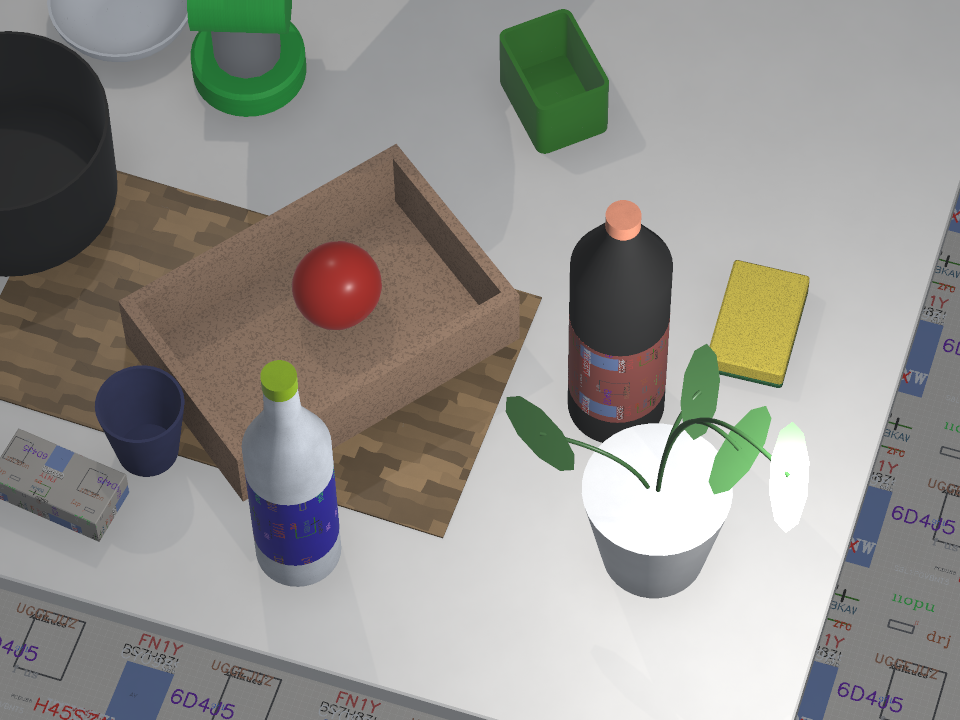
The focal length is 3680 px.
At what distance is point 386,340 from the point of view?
3365 millimetres

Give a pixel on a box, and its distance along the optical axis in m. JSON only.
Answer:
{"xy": [61, 485], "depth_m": 3.258}

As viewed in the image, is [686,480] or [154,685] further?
[154,685]

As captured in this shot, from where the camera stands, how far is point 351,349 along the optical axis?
132.30 inches

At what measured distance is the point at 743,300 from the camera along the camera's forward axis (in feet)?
11.018

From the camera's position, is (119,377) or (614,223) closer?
(614,223)

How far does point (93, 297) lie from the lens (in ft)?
11.142

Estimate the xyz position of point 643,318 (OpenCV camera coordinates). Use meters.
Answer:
(0.139, -0.035, 3.133)

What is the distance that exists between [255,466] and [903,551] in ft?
4.600

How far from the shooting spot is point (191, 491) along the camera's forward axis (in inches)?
129.63

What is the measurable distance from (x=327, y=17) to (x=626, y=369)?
0.567 m

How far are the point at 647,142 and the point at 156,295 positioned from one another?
19.77 inches

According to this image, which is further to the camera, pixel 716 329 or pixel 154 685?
pixel 154 685

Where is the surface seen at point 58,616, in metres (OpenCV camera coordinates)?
(-0.489, 0.298, 4.270)

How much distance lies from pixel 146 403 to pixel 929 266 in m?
0.734

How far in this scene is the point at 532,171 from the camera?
346.5 centimetres

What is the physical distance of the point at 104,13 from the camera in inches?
140.17

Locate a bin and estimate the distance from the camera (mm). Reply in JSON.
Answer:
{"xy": [554, 81], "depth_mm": 3514}

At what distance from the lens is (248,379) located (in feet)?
10.975
